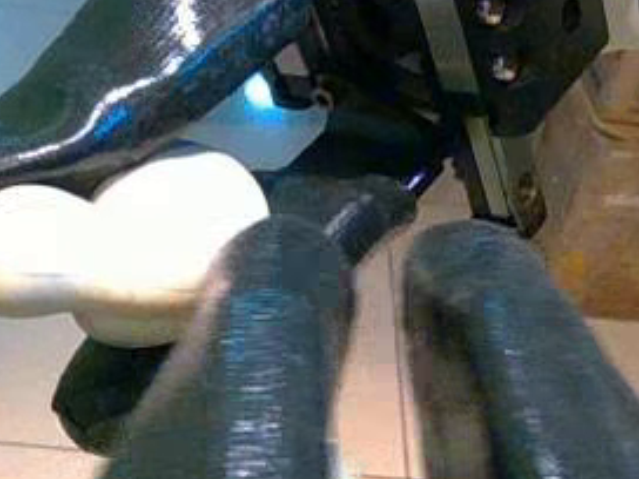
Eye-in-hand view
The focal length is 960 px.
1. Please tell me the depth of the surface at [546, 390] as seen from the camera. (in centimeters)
6.9
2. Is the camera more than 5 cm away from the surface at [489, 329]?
Yes.
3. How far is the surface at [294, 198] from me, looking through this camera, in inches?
5.6
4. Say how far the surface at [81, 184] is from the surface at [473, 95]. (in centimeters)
6.8
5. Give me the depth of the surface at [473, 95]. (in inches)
5.9
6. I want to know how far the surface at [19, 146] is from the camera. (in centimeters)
10.9
